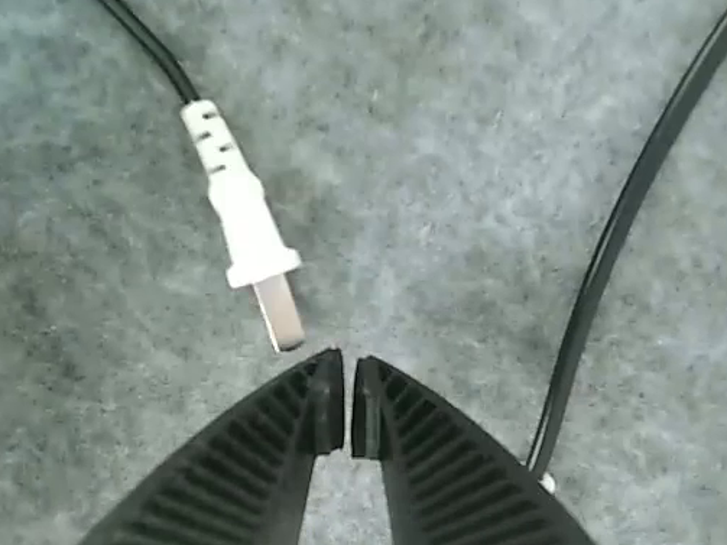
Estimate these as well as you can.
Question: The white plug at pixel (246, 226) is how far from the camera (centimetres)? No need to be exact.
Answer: 14 cm

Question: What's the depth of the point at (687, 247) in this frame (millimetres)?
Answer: 146 mm

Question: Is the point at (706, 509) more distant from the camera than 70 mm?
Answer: yes

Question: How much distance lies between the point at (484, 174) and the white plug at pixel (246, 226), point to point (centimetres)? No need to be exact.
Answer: 5 cm

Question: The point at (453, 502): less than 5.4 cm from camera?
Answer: no

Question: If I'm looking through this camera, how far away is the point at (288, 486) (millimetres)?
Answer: 98 mm

